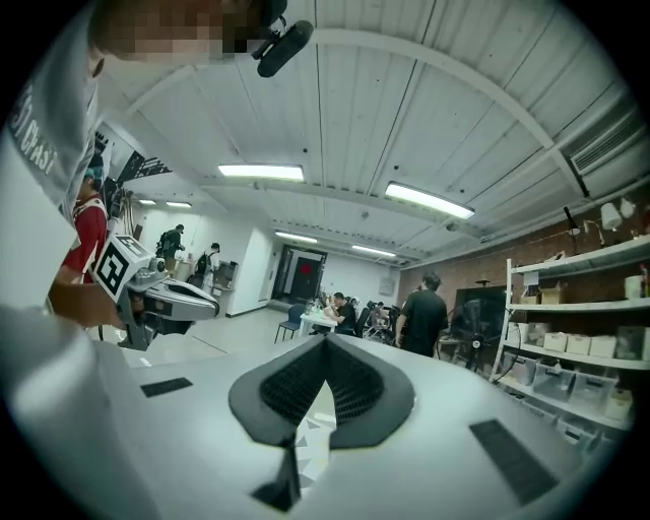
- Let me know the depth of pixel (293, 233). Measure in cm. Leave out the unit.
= 426.0
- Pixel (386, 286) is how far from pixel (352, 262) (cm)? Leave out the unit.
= 140.0
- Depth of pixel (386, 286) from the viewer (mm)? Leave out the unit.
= 4893
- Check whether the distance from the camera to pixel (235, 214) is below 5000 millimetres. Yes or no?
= Yes
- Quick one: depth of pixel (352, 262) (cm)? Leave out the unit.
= 503.7
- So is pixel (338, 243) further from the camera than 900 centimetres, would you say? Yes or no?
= No
